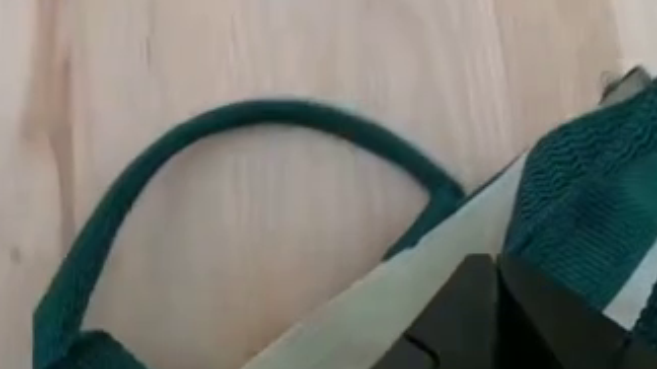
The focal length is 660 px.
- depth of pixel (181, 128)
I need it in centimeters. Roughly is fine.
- About 21 centimeters.
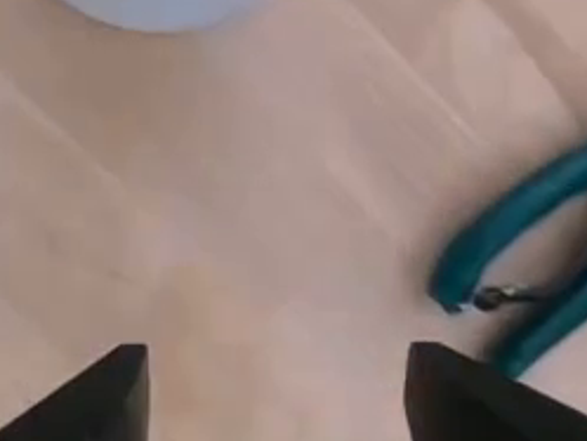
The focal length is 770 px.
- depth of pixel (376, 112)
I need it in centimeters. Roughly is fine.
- About 25 centimeters.
